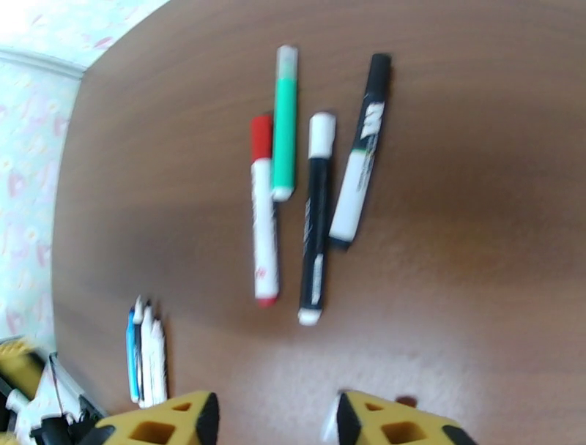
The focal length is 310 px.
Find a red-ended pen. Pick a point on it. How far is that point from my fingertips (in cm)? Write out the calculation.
Where the fingertips would meet: at (292, 399), depth ≈ 9.0 cm
Red-ended pen: at (261, 126), depth ≈ 22.8 cm
Ahead = object depth - fingertip depth = 22.8 - 9.0 = 13.8 cm
Right of the fingertips ≈ -2.1 cm
Down from the fingertips ≈ -14.2 cm
Distance = √(ahead² + right² + down²) = √(13.8² + (-2.1)² + (-14.2)²) = 19.9 cm
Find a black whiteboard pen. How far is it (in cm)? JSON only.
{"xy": [357, 176], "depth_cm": 19.0}
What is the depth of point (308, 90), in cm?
22.4
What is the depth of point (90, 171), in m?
0.421
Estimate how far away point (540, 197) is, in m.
0.140
